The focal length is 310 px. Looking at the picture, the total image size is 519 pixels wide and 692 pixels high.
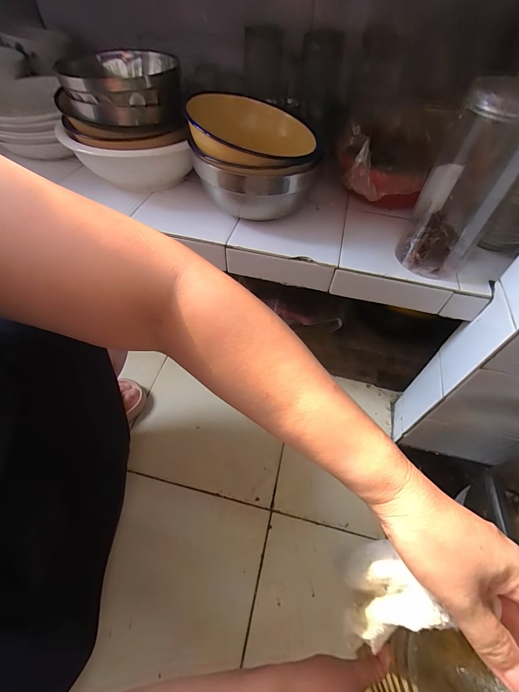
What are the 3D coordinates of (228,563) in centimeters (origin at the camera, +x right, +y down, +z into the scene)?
(-5.0, 35.0, 49.9)

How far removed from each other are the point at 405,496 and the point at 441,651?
0.555ft

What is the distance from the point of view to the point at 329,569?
0.481 meters

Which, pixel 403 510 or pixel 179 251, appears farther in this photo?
pixel 179 251

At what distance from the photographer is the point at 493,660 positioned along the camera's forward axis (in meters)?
0.172

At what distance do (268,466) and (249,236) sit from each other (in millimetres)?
405

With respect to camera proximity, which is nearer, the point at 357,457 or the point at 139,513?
the point at 357,457

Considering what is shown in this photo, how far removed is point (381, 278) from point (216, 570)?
1.670ft

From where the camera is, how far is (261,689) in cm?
28.2

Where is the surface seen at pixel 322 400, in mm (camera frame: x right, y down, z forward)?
(42, 36, 205)

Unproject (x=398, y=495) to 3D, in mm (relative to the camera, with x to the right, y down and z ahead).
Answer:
(86, 93, 193)

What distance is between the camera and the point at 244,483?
1.833ft

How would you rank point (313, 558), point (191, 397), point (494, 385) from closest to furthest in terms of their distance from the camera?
point (494, 385) → point (313, 558) → point (191, 397)

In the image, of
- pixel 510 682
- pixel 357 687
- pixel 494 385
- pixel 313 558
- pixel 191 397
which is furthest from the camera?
pixel 191 397

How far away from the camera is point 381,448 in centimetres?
20.1

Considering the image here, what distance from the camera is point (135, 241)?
197 millimetres

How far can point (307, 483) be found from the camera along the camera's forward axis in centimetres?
56.6

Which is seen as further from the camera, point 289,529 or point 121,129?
point 289,529

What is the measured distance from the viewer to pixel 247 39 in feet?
2.058

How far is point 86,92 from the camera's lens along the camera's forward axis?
37.2 centimetres

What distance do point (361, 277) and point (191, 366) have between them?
276 millimetres

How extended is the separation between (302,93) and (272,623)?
1.000 metres

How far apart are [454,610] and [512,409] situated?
0.357 meters
